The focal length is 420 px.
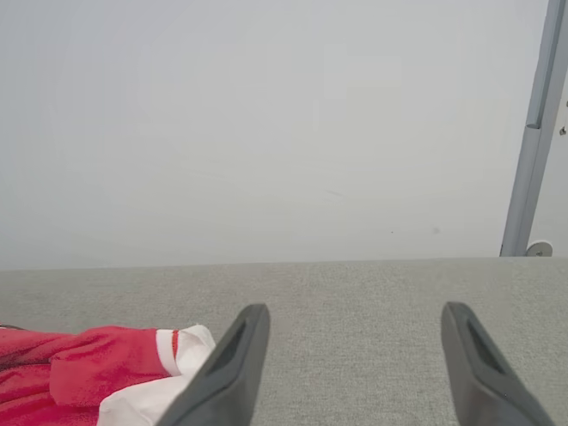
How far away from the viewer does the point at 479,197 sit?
0.590 meters

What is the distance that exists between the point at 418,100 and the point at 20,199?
555 mm

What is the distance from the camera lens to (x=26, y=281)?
0.496m

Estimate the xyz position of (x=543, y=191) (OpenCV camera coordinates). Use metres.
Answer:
(0.416, -0.037, 0.638)

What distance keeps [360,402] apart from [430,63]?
0.423 m

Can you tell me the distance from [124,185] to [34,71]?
166mm

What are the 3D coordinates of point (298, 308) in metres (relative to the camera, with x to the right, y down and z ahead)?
(0.015, 0.088, 0.390)

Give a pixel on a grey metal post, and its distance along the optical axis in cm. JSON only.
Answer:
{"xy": [543, 96], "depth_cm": 57.4}

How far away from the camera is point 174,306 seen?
1.351ft

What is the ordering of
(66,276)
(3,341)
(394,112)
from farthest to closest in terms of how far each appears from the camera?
1. (394,112)
2. (66,276)
3. (3,341)

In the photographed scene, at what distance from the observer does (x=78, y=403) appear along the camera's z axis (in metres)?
0.285

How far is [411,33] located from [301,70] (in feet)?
0.464

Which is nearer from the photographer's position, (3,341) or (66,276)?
(3,341)

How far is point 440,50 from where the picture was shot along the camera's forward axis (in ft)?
1.711

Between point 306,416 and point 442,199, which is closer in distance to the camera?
point 306,416

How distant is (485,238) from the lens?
2.011 ft

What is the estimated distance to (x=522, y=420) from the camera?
0.065m

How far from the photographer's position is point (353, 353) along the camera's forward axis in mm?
328
